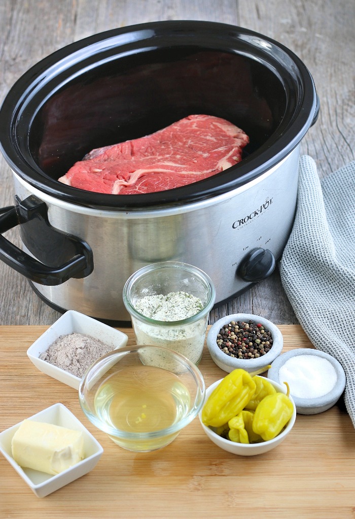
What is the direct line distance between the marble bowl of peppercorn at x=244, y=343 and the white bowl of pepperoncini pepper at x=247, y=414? around 103 mm
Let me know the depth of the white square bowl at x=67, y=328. around 974 mm
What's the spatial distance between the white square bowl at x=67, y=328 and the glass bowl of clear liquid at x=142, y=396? around 121 mm
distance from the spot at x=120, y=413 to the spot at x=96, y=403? around 27 mm
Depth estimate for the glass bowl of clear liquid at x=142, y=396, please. around 902 mm
